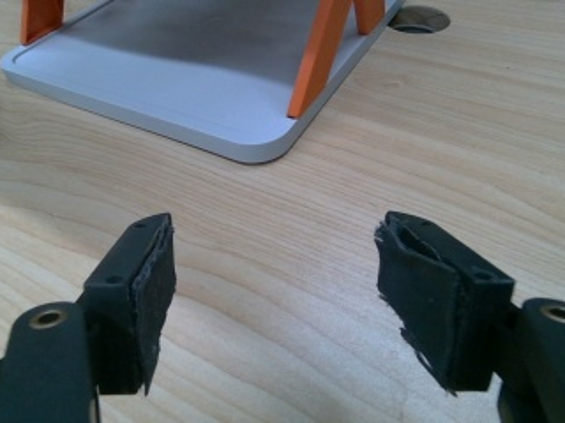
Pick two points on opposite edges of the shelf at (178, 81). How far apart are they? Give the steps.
Actual span ≈ 23.1 cm
Edge pixels: (15, 81), (341, 81)
Span in the image = 341 - 15 = 326 px
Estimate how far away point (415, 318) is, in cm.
8.5
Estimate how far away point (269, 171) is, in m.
0.203
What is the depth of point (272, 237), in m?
0.175
